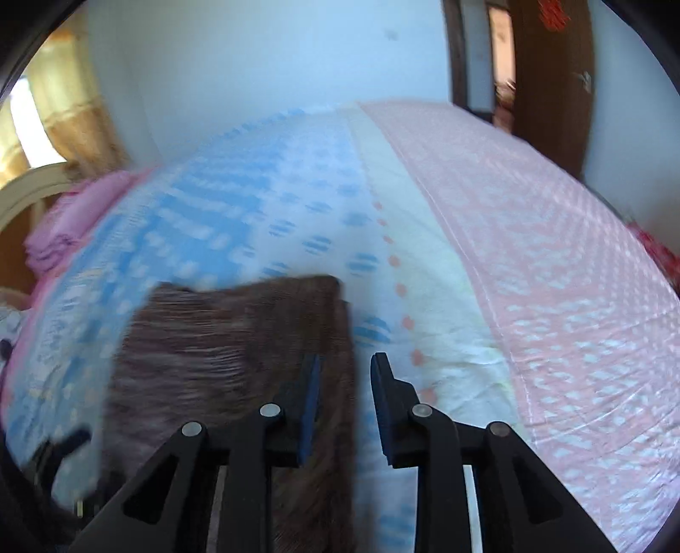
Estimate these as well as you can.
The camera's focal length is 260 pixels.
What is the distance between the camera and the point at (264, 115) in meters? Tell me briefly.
1.576 metres.
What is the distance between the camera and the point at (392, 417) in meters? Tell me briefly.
0.072 metres.
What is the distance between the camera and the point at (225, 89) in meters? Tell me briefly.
1.365 metres.
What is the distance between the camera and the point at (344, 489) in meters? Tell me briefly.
0.115 metres.
